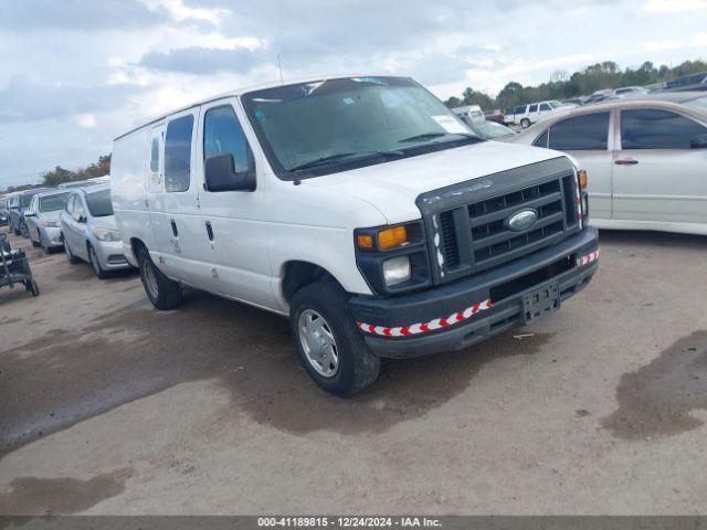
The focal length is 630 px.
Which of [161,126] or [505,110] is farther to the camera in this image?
[505,110]

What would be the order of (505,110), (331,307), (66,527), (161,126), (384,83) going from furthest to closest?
(505,110)
(161,126)
(384,83)
(331,307)
(66,527)

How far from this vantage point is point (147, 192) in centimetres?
673

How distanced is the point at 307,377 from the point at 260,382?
39 centimetres

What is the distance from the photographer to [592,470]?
3.22 meters

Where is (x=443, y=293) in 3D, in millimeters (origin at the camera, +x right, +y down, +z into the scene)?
(540, 169, 3801)

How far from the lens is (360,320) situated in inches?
154

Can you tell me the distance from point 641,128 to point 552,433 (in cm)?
468

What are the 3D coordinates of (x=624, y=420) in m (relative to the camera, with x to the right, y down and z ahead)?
(1.56, 0.89, 3.64)

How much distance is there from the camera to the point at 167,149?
623 centimetres

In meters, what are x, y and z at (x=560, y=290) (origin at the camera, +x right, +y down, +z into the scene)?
(1.41, 0.18, 4.33)

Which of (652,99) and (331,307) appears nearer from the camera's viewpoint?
(331,307)

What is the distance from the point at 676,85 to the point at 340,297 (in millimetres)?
28558

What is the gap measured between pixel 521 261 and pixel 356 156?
4.56ft

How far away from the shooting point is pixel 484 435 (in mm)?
3711

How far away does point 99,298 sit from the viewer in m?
9.41

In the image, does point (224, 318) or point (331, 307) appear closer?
point (331, 307)

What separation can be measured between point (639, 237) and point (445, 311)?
15.7 feet

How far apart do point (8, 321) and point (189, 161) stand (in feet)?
16.4

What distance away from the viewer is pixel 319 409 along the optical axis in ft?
14.5

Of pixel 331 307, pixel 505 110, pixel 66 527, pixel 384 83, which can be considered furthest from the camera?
pixel 505 110

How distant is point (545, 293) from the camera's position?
13.8 feet

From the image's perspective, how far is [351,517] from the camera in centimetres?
316
